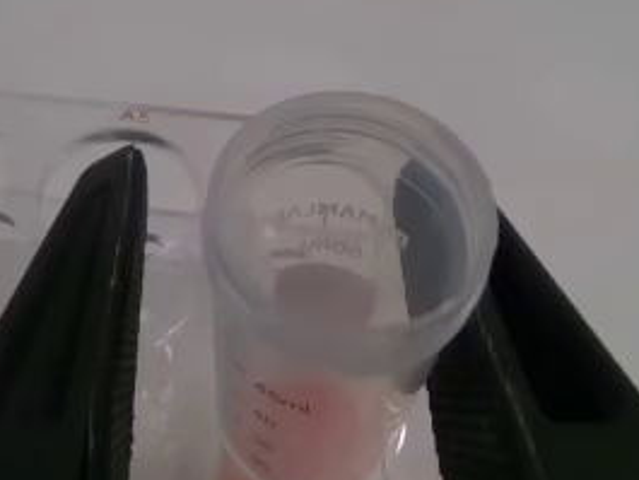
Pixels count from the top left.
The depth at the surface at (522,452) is 8.0 cm.
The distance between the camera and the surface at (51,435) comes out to 7.3 cm.
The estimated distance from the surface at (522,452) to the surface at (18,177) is 17.5 cm.
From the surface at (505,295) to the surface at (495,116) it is 16.8 cm.
